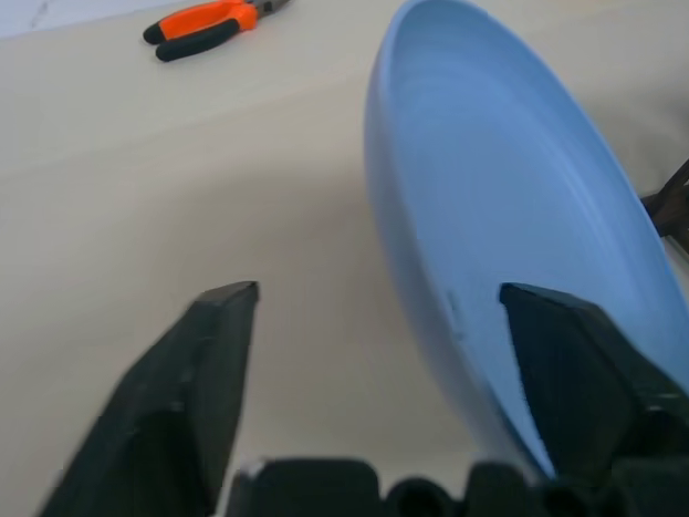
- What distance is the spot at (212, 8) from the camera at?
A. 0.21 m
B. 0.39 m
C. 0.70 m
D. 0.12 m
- B.
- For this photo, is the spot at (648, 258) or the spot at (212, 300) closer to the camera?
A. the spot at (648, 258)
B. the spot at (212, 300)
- B.
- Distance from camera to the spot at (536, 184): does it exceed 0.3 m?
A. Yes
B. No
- B.
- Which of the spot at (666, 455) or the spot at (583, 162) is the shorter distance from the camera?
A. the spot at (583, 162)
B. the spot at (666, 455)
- B.
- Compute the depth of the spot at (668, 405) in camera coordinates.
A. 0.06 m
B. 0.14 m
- A.
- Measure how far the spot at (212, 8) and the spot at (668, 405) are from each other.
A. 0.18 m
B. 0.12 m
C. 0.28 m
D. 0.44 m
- D.
